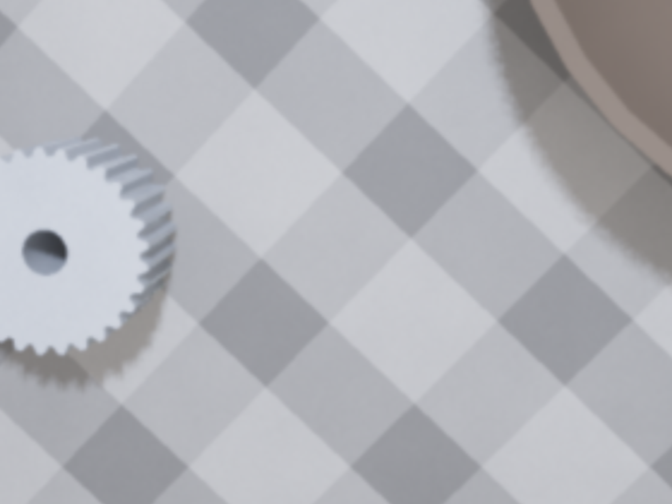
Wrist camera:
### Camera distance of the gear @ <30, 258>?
23.8 cm

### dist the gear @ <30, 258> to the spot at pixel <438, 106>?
7.2 cm

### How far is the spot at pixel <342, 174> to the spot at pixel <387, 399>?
4.0 cm

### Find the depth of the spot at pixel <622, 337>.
24.9 cm

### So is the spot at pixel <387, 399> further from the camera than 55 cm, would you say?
no

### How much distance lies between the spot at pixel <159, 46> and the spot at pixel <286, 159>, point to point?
2.9 cm

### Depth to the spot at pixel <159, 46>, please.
25.0 cm

